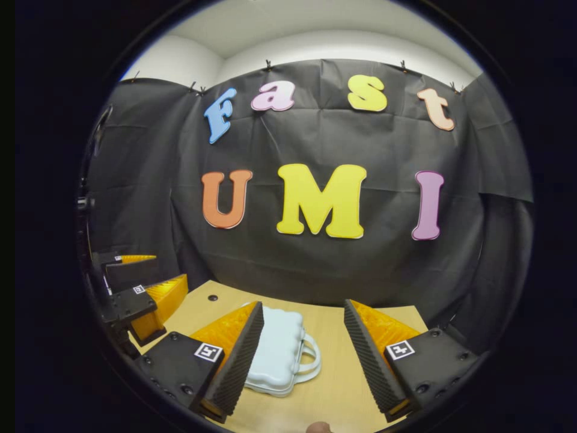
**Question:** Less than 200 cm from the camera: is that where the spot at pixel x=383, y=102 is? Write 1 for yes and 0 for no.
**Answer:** 1

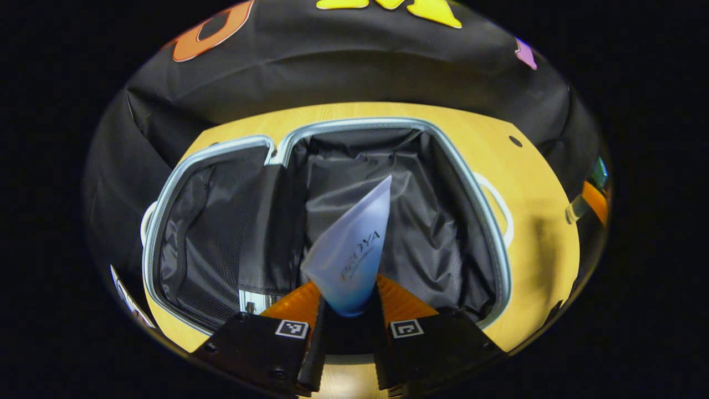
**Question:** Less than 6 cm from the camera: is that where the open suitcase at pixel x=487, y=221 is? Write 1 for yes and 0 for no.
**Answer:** 0

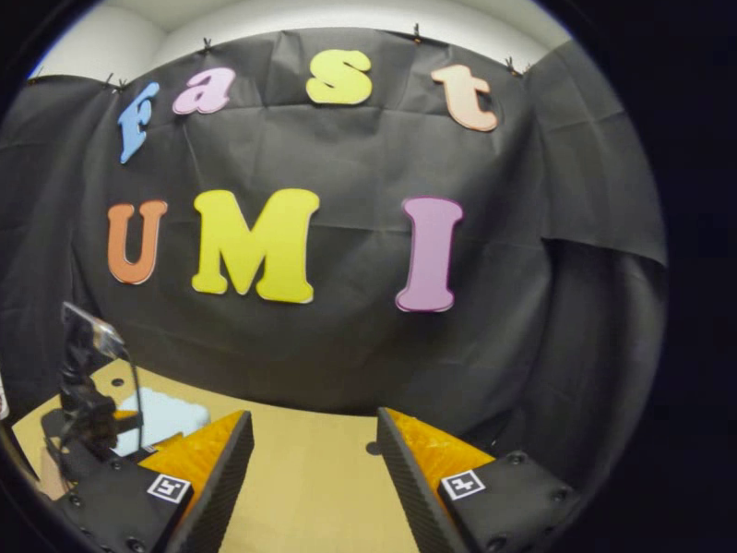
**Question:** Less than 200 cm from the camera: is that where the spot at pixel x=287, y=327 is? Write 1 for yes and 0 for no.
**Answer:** 1

